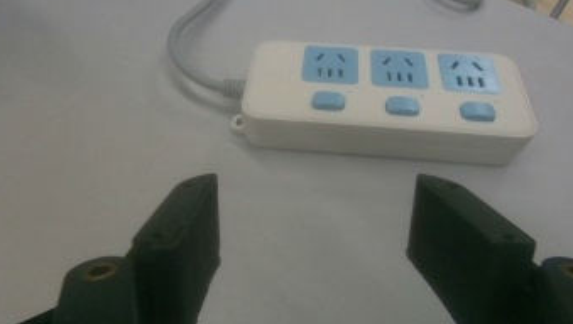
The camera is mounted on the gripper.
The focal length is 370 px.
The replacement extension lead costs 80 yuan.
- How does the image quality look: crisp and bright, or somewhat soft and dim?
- Somewhat soft and dim
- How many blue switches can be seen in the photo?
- Three
- Estimate the distance from the camera to the power strip @ (386, 102). (Unit: cm)
- 21.4 cm
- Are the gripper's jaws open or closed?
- Open
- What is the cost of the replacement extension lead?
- The replacement extension lead costs 80 yuan.
